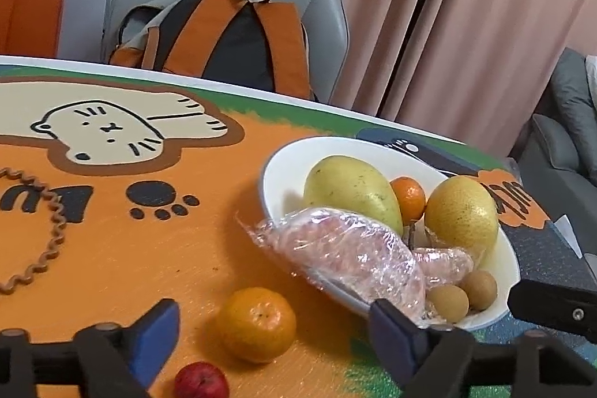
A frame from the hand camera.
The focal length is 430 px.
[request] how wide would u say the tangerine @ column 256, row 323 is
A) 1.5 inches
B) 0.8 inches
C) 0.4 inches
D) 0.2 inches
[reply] A) 1.5 inches
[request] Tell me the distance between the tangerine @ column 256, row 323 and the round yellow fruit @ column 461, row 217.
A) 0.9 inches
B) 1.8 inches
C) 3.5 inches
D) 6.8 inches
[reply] D) 6.8 inches
